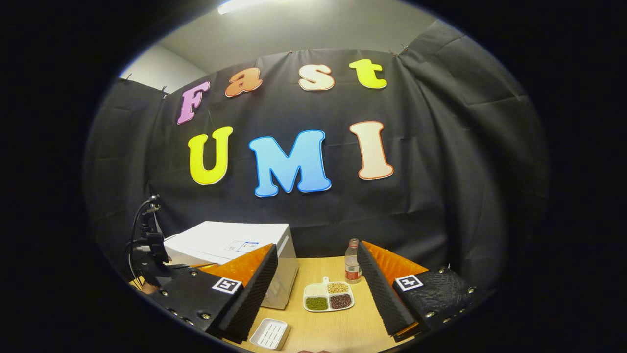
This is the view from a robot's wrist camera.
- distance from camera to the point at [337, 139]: 67.6 centimeters
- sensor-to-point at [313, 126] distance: 67.7 centimeters
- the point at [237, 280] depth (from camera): 7.6 centimeters
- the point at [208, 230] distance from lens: 47.2 centimeters
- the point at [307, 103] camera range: 67.2 centimeters
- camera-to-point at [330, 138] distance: 67.7 centimeters
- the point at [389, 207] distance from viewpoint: 65.8 centimeters
